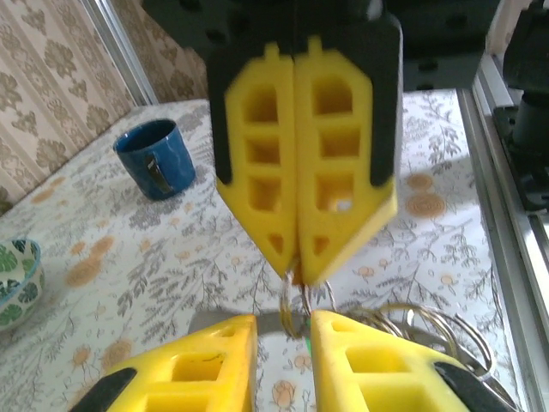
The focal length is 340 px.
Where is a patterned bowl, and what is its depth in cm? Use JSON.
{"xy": [26, 281], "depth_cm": 33.1}
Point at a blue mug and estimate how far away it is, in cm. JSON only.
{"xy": [151, 150], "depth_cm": 41.7}
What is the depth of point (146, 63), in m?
0.802
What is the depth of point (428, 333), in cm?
25.2
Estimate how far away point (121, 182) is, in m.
0.548
